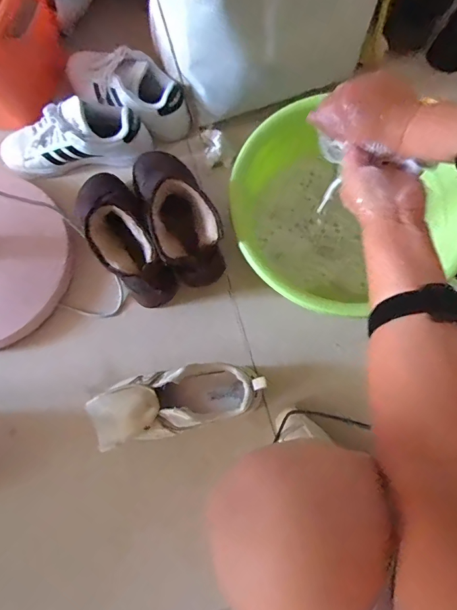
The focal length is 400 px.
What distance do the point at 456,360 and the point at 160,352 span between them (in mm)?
523

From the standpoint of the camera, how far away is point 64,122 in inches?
27.95

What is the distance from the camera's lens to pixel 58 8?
758 mm

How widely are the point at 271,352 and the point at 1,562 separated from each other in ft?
2.06

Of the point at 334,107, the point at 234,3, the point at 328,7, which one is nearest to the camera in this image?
the point at 334,107

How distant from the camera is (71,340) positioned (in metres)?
0.73

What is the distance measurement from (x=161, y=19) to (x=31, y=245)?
443 mm

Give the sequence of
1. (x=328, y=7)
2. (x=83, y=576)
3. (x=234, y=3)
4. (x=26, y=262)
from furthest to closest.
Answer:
(x=83, y=576), (x=26, y=262), (x=328, y=7), (x=234, y=3)

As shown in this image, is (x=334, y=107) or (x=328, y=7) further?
(x=328, y=7)

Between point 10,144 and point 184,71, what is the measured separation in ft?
1.14

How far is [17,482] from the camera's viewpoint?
831mm

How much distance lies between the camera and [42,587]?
0.73m

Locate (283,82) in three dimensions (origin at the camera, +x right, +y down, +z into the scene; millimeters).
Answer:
(96, -387, 703)

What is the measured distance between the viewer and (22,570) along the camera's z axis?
738mm

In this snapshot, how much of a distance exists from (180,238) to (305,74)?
360 millimetres

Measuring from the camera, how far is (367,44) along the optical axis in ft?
2.56

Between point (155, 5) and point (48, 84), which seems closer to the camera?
point (155, 5)

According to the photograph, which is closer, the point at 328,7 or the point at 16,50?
the point at 328,7

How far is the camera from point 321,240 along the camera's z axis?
0.69 meters

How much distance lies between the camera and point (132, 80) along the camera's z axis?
2.470 feet

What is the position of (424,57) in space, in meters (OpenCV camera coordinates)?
(0.396, -0.500, 0.816)

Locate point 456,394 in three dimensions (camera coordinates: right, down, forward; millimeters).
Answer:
(166, 65, 294)

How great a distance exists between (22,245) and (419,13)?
882mm
